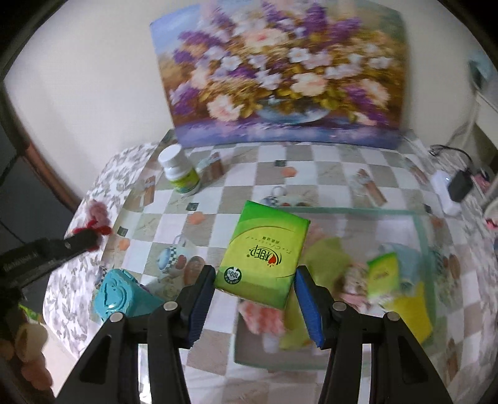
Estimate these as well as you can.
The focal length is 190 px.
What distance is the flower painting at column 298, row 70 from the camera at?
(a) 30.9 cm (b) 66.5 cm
(a) 30.9 cm
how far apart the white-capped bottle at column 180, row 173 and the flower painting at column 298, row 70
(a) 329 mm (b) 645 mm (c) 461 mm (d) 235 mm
(a) 329 mm
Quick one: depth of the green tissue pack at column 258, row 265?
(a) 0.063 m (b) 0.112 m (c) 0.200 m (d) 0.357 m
(b) 0.112 m
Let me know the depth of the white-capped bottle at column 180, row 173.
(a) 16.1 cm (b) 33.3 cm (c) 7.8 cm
(b) 33.3 cm
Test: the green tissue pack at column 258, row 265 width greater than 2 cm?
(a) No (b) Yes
(b) Yes
